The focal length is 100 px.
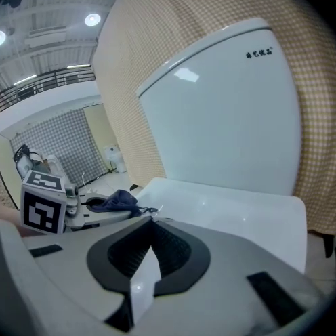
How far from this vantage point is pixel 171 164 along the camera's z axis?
30.9 centimetres

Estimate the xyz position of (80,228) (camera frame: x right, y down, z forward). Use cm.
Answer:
(-13.1, 9.4, 10.9)

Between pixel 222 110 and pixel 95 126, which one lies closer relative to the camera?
pixel 222 110

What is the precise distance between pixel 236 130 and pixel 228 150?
4.0cm

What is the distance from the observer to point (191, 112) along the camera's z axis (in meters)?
0.193

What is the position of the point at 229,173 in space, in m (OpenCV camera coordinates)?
(0.126, 0.012, 0.200)

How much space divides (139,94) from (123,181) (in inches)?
58.35

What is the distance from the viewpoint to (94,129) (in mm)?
1729

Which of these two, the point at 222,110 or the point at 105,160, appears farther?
the point at 105,160

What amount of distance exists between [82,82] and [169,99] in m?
3.463

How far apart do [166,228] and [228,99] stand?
0.201 m

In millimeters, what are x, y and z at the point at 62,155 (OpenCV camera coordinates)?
(-2029, -265, 1364)

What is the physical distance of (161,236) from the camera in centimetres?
8.2

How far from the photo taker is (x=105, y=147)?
184.4cm

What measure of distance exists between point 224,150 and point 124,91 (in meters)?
0.777

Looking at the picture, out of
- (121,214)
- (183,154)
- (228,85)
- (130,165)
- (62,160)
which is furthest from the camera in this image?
(62,160)

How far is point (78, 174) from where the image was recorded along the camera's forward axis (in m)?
1.604

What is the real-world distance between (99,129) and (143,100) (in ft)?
7.098

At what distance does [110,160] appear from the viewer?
1993 mm

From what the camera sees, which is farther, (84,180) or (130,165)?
(84,180)

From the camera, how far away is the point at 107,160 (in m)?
1.981

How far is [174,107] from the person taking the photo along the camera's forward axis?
20.9 centimetres

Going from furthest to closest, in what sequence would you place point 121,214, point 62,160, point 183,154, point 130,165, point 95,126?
point 95,126, point 62,160, point 130,165, point 183,154, point 121,214
